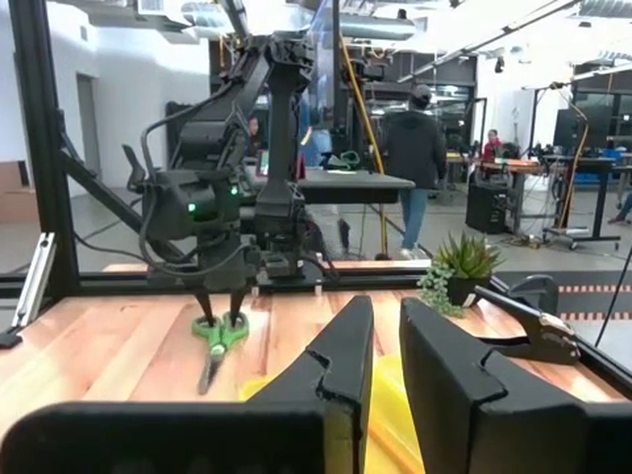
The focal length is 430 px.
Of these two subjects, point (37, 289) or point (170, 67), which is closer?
point (37, 289)

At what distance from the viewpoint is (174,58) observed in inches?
210.83

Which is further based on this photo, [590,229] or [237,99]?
[590,229]

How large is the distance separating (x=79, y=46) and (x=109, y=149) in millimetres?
1213

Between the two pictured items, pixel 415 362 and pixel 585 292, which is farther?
pixel 585 292

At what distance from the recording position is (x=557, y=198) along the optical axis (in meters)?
4.488

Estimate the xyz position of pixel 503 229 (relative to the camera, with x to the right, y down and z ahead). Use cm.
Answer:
(210.7, -8.1, 460.7)

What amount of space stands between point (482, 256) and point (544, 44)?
18.856ft

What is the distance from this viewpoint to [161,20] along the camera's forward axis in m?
5.048

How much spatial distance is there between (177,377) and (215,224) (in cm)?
17.9

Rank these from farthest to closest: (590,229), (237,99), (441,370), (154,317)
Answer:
(590,229)
(154,317)
(237,99)
(441,370)

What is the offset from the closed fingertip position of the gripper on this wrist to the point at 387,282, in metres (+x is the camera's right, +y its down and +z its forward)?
(0.115, 0.065, 0.675)

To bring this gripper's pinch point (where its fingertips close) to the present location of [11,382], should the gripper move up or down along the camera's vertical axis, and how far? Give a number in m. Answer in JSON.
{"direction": "down", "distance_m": 0.139}

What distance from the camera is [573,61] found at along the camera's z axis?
16.742ft

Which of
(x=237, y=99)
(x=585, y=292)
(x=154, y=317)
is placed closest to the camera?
(x=237, y=99)

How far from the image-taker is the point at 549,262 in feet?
12.017

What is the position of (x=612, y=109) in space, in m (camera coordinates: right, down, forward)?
(3.711, -1.591, 4.994)

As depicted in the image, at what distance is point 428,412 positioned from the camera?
0.083m

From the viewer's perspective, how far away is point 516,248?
162.65 inches

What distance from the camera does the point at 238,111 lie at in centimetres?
54.2

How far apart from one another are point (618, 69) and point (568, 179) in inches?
74.30

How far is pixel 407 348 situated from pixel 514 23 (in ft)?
19.566

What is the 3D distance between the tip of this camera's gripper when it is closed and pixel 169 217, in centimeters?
41.0

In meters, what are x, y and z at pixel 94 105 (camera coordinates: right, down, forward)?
(-2.721, -1.617, 5.461)

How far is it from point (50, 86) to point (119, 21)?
17.555ft

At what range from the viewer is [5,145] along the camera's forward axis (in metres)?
4.619

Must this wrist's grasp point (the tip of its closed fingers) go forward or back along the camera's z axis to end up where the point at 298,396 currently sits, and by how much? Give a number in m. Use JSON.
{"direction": "back", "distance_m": 0.049}
